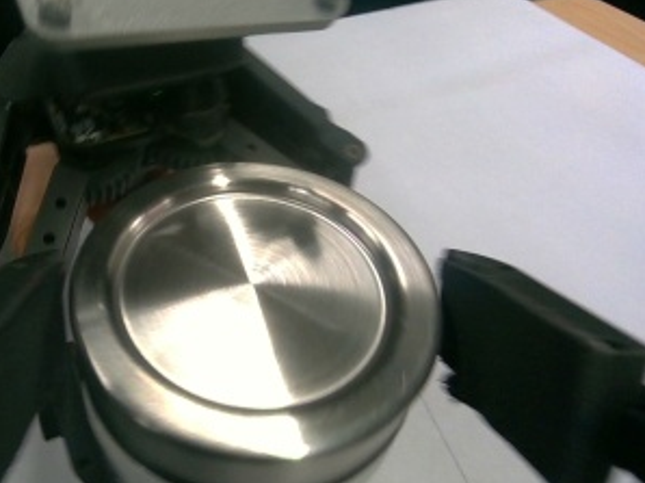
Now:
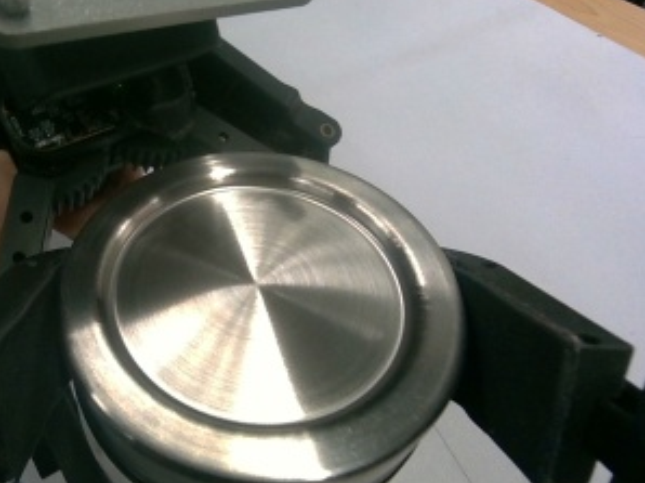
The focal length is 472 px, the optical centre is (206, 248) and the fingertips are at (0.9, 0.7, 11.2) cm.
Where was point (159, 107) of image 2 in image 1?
[190, 115]
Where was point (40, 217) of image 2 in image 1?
[72, 205]
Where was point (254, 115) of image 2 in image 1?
[284, 131]
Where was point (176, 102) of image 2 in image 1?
[207, 112]
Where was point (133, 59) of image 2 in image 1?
[165, 68]
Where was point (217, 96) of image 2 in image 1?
[251, 110]
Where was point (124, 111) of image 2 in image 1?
[158, 116]
